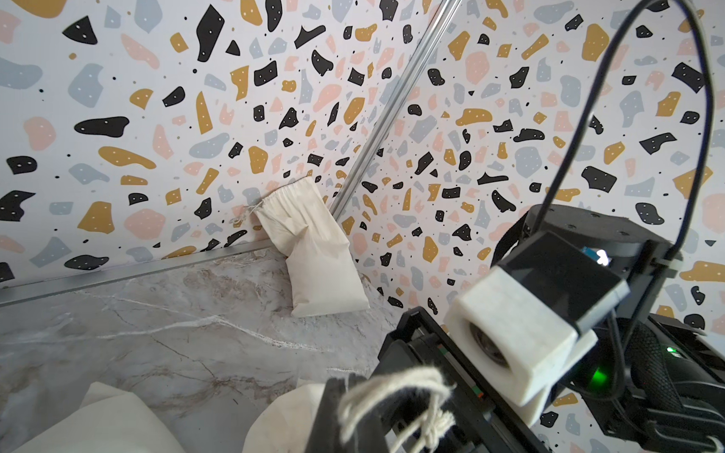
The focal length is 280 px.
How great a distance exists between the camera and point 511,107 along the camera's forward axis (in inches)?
25.42

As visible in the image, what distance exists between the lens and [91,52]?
0.895ft

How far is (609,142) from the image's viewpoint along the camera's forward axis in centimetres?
58.2

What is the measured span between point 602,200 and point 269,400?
702 mm

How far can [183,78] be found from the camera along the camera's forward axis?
34.9 cm

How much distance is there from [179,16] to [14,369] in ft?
1.279

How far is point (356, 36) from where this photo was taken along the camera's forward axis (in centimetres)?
52.7

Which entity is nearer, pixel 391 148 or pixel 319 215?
pixel 319 215

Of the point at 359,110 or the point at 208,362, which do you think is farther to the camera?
the point at 359,110

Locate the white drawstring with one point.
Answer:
(391, 388)

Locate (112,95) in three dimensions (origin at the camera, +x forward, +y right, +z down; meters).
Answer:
(0.305, -0.279, -0.137)

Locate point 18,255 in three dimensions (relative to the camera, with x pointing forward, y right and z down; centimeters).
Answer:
(32.0, -41.4, 3.2)

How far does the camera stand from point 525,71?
628mm

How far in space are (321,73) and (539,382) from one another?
54.0 centimetres

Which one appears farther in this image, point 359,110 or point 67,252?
point 359,110

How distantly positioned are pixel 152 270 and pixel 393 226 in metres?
0.556

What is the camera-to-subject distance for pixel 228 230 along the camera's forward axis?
22.65 inches

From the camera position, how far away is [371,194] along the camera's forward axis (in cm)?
81.6
